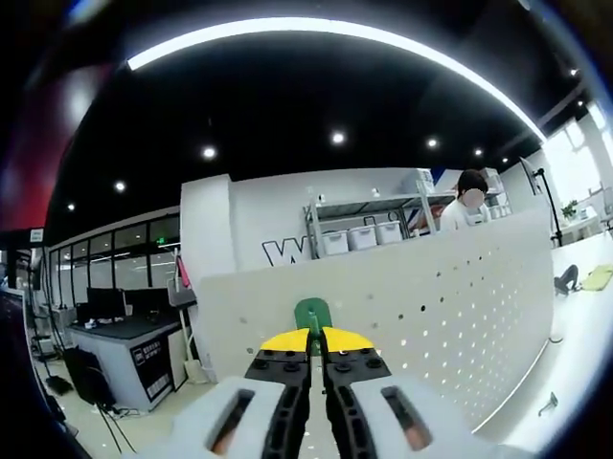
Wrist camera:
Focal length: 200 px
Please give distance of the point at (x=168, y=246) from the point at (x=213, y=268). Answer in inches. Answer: Best guess: 54.8 in.
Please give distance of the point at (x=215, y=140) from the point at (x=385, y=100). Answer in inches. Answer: Best guess: 89.3 in.
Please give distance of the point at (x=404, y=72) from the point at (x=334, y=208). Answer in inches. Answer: Best guess: 76.1 in.
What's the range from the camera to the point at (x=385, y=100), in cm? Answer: I'd say 206.8 cm.
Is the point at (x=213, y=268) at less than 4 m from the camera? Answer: yes
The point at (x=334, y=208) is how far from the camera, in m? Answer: I'd estimate 2.332 m.
